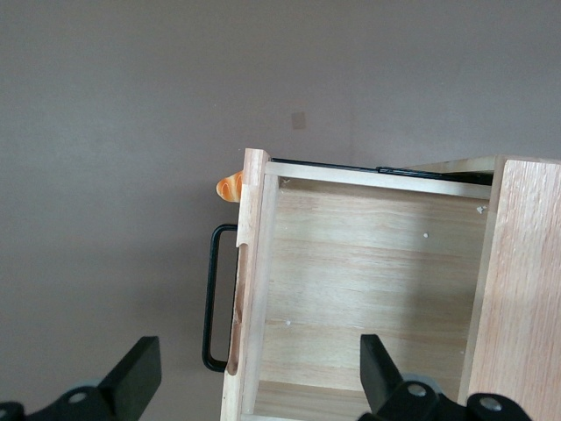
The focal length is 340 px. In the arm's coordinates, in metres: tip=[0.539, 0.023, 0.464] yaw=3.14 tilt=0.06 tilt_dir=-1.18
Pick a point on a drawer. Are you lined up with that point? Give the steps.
Drawer: pixel (368, 299)
Going straight down, the gripper lands at: (277, 236)
Offset right in the image ≈ 0.112 m
Offset up in the image ≈ -0.081 m
Image right, in the arm's axes = (cos(yaw), sin(yaw)) = (cos(3.14), sin(3.14)) = (-1.000, 0.002)
Image up, in the arm's axes = (-sin(yaw), cos(yaw)) = (-0.002, -1.000)
Move = offset right * image right + offset up * image up = 0.112 * (-1.000, 0.002) + (-0.081) * (-0.002, -1.000) = (-0.112, 0.081) m
New position = tip + move = (0.539, 0.023) + (-0.112, 0.081) = (0.427, 0.104) m
Length of the move = sqrt((-0.112)^2 + 0.081^2) = 0.138 m
Lined up (within 0.02 m)? 0.138 >= 0.02, so no
